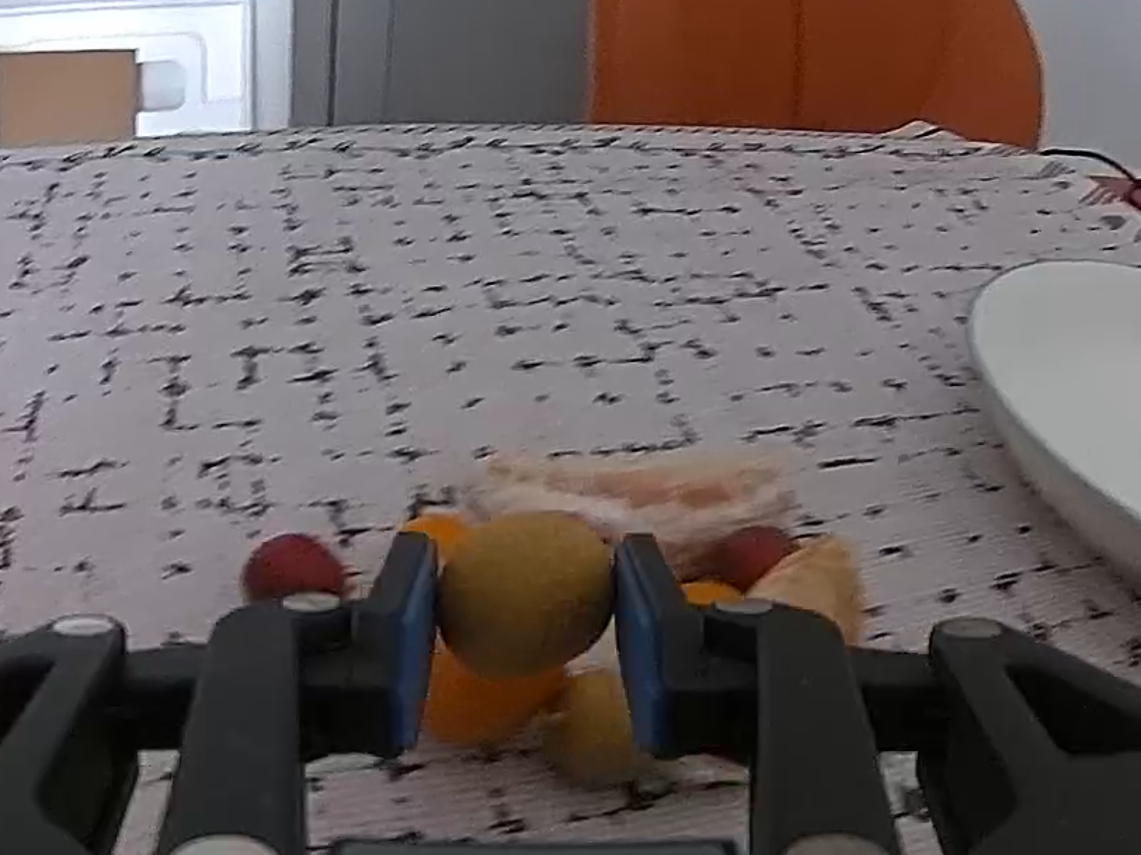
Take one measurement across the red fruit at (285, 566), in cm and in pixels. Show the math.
Physical size ≈ 2.2 cm
Edges: (242, 570), (339, 562)
Size in the image = sqrt((339 - 242)^2 + (570 - 562)^2) = 97 px
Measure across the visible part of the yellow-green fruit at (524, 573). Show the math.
Physical size ≈ 2.2 cm
Edges: (524, 514), (524, 674)
Size in the image = 674 - 514 = 160 px
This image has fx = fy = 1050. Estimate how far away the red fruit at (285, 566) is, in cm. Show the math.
Distance = focal length * physical size / size in the image = 1050 * 2.2 / 97 = 23.8 cm
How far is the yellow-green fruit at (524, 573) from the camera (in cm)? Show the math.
Distance = focal length * physical size / size in the image = 1050 * 2.2 / 160 = 14.4 cm
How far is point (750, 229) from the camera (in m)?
0.455
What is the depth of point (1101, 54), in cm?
112.1
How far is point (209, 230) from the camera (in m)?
0.406
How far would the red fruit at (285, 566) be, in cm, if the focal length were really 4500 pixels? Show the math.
Distance = focal length * physical size / size in the image = 4500 * 2.2 / 97 = 102.1 cm
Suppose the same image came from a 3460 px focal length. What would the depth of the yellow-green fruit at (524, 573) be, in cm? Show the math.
Distance = focal length * physical size / size in the image = 3460 * 2.2 / 160 = 47.6 cm
